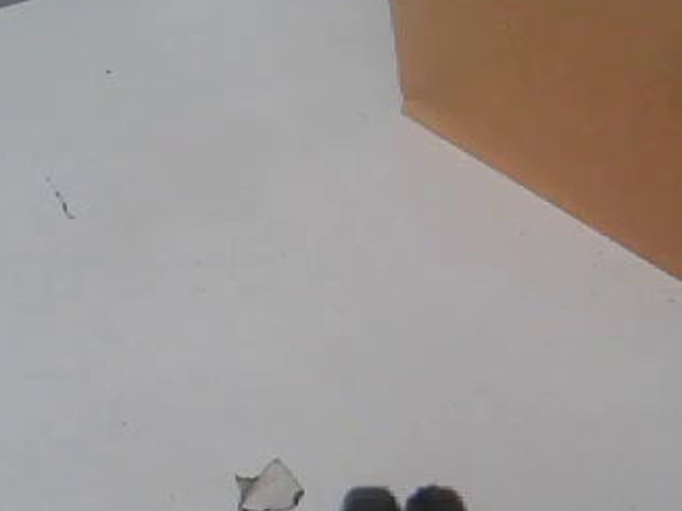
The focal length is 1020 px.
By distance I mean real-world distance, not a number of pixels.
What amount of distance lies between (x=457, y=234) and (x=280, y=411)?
11.6cm

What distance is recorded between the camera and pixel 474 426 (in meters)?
0.330

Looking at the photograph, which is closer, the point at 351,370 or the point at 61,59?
the point at 351,370

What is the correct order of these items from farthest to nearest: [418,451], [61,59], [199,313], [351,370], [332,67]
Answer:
[61,59], [332,67], [199,313], [351,370], [418,451]

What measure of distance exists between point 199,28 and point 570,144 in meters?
0.309

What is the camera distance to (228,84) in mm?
562

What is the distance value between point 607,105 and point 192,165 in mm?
213

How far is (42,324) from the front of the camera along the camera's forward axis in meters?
0.413

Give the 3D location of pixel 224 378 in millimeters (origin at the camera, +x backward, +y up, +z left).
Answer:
(-369, -44, 42)

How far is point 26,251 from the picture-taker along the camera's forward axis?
45.6 cm

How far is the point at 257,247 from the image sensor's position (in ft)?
1.421

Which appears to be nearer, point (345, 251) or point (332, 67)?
point (345, 251)

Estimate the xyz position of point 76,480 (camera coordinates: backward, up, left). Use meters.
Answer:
(-0.339, -0.074, 0.086)

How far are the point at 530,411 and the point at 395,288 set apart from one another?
86 millimetres

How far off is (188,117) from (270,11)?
5.18 inches

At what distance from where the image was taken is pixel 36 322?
0.415 m

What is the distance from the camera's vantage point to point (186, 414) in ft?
1.172

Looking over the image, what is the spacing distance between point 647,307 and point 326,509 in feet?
0.463

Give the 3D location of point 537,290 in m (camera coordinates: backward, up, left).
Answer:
(-0.384, -0.013, -0.074)

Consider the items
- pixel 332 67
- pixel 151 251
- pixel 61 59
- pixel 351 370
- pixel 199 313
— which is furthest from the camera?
pixel 61 59

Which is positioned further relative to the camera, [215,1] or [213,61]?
[215,1]

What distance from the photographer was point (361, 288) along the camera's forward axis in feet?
1.314

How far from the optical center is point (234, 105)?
541mm
